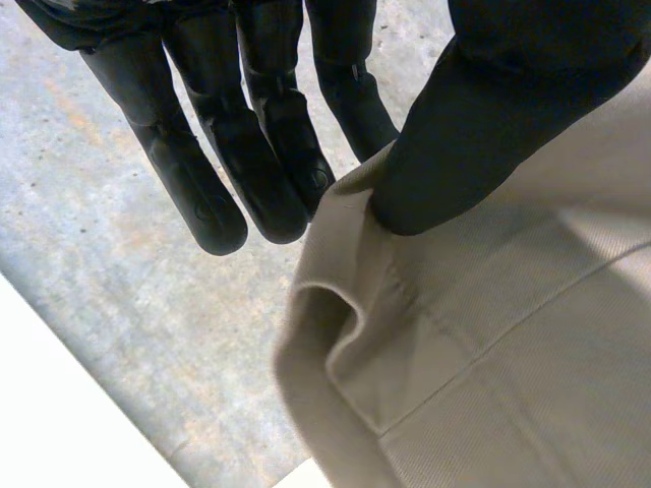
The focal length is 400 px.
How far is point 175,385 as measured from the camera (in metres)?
0.586

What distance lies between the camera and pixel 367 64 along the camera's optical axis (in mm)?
575

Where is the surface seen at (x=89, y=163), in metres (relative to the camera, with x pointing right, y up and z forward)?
(-0.338, 0.120, 0.564)

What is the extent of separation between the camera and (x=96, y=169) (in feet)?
1.855

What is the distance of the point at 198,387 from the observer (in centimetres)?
58.8

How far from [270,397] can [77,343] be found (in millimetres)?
290

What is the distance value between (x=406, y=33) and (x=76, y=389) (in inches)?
27.35

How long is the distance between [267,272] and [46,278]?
1.036 ft

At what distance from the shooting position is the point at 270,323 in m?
0.589

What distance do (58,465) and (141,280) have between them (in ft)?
0.864

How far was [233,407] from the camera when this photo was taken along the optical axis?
0.592 metres

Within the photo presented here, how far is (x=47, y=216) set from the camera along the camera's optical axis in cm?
56.5

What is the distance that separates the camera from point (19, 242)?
1.850ft

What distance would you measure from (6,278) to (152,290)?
0.205 meters

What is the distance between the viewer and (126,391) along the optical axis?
22.90 inches

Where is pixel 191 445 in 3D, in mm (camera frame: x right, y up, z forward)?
(-201, -296, 591)

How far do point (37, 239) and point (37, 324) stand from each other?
0.400 ft

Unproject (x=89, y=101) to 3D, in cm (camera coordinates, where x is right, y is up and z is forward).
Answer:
(-33.6, 20.7, 56.1)
